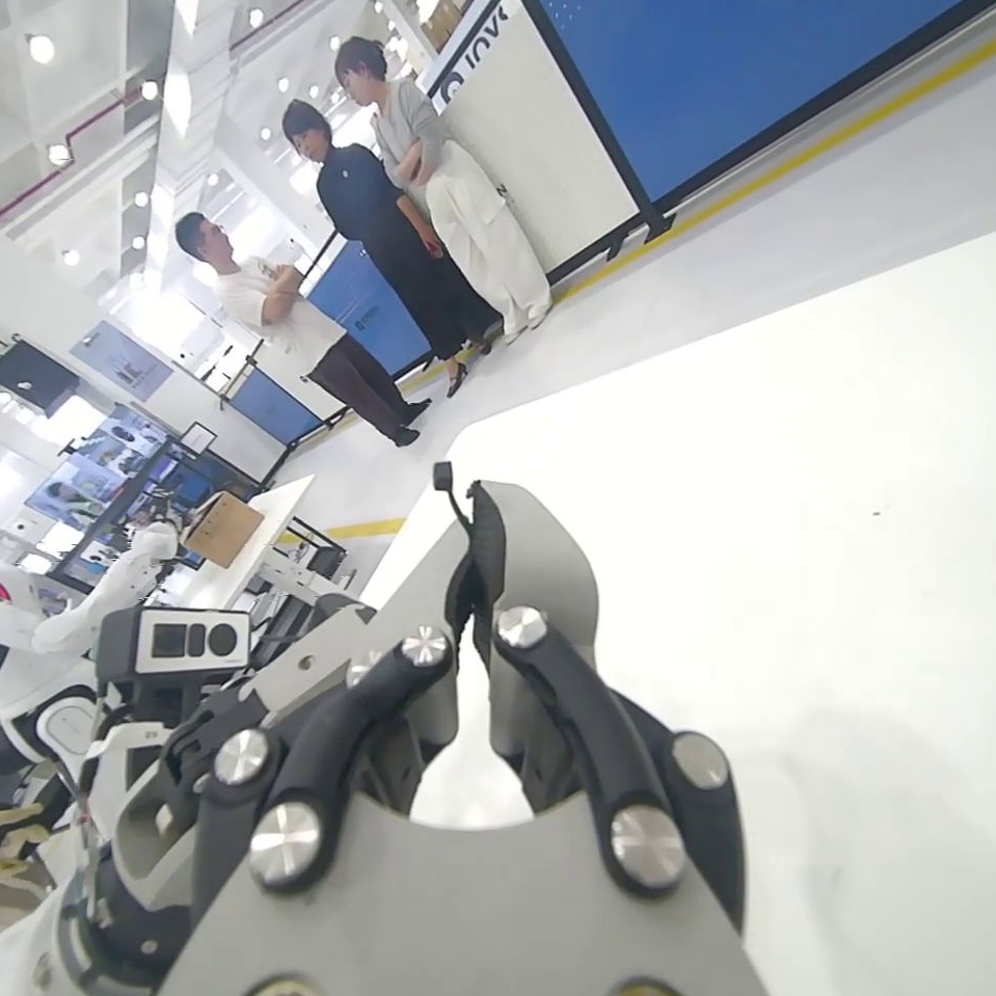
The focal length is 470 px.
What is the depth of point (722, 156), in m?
1.942
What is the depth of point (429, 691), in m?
0.080
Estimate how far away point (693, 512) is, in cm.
34.2
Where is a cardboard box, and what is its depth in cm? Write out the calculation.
Location: (224, 523)
Endpoints: (203, 555), (240, 499)
Apparent size = sqrt((240 - 203)^2 + (555 - 499)^2) = 67 px
Real size ≈ 22.1 cm
Depth = focal length * real size / apparent size = 470 * 22.1 / 67 = 155.0 cm
